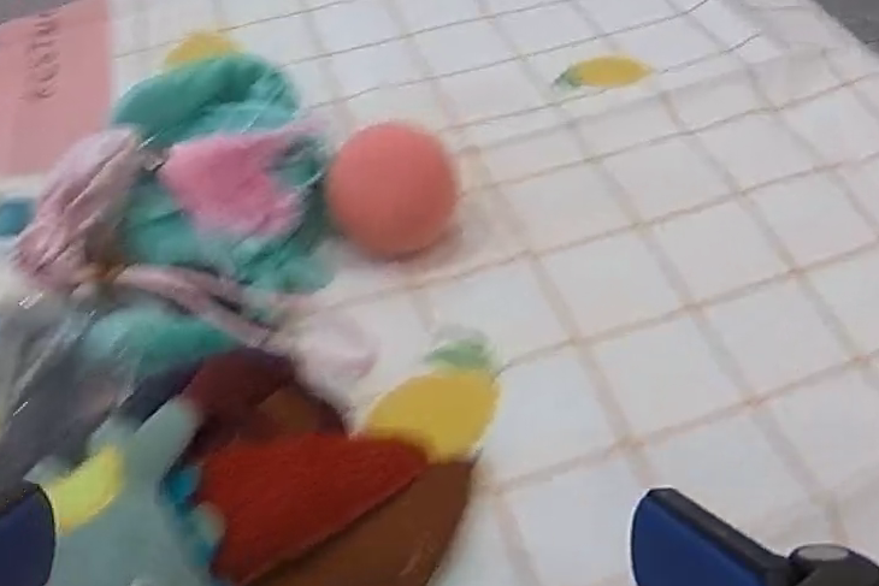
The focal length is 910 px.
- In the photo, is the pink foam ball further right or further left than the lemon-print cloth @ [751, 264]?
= left
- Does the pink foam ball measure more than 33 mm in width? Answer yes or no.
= Yes
